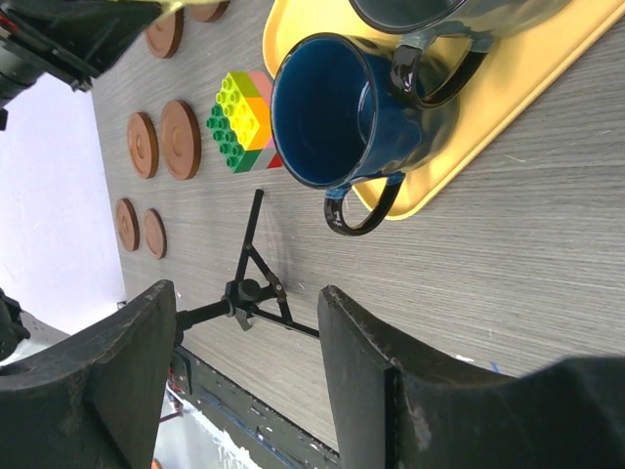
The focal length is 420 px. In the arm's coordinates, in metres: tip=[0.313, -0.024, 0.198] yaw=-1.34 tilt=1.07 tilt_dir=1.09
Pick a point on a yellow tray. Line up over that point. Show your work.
Yellow tray: pixel (531, 58)
Where the gripper would land: (501, 221)
Offset right in the picture ≈ 0.007 m
Offset up in the picture ≈ 0.092 m
Picture right, in the arm's axes = (cos(yaw), sin(yaw)) = (cos(-1.34), sin(-1.34)) = (0.229, -0.973)
Picture up, in the arm's axes = (-sin(yaw), cos(yaw)) = (0.973, 0.229)
Move = offset right × picture right + offset up × picture up = 0.007 × (0.229, -0.973) + 0.092 × (0.973, 0.229) = (0.091, 0.014) m
Goal = tip + move = (0.313, -0.024) + (0.091, 0.014) = (0.404, -0.010) m
Length of the move = √(0.091² + 0.014²) = 0.092 m
Already lined up (within 0.02 m)? 0.092 ≥ 0.02, so no
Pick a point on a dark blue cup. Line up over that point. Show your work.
Dark blue cup: pixel (353, 139)
Where the gripper would land: (501, 221)
Offset right in the picture ≈ -0.098 m
Offset up in the picture ≈ 0.047 m
Picture right, in the arm's axes = (cos(yaw), sin(yaw)) = (cos(-1.34), sin(-1.34)) = (0.229, -0.973)
Picture up, in the arm's axes = (-sin(yaw), cos(yaw)) = (0.973, 0.229)
Move = offset right × picture right + offset up × picture up = -0.098 × (0.229, -0.973) + 0.047 × (0.973, 0.229) = (0.023, 0.106) m
Goal = tip + move = (0.313, -0.024) + (0.023, 0.106) = (0.336, 0.082) m
Length of the move = √(0.023² + 0.106²) = 0.108 m
Already lined up (within 0.02 m)? 0.108 ≥ 0.02, so no
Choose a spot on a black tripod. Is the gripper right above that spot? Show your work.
Black tripod: pixel (243, 297)
Where the gripper would land: (501, 221)
Offset right in the picture ≈ -0.202 m
Offset up in the picture ≈ -0.106 m
Picture right, in the arm's axes = (cos(yaw), sin(yaw)) = (cos(-1.34), sin(-1.34)) = (0.229, -0.973)
Picture up, in the arm's axes = (-sin(yaw), cos(yaw)) = (0.973, 0.229)
Move = offset right × picture right + offset up × picture up = -0.202 × (0.229, -0.973) + (-0.106) × (0.973, 0.229) = (-0.149, 0.172) m
Goal = tip + move = (0.313, -0.024) + (-0.149, 0.172) = (0.164, 0.148) m
Length of the move = √((-0.149)² + 0.172²) = 0.228 m
Lined up (within 0.02 m)? 0.228 ≥ 0.02, so no
